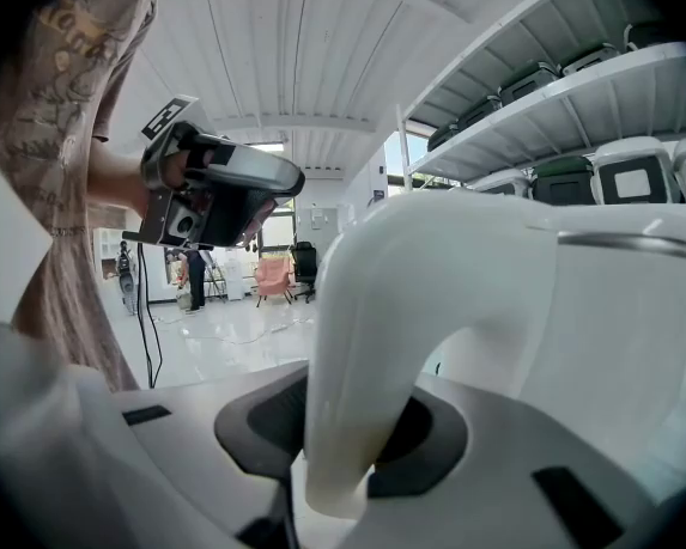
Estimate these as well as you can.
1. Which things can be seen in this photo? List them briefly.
Curved white object, hand-worn device, person, chairs, shelves, cables
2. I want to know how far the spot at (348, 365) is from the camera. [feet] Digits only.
0.2
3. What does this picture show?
A wide-angle view of a bright white room, with a thick curved white object up close, a person's hand in a device on the left, and shelves of bins or cases on the right.
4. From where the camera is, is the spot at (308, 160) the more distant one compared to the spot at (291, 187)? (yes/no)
yes
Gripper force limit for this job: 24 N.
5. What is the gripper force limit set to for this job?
The gripper force limit is 24 N.
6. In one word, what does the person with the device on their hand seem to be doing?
Demonstrating
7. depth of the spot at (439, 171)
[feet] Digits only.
3.5
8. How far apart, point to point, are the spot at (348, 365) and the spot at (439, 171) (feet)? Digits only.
4.6
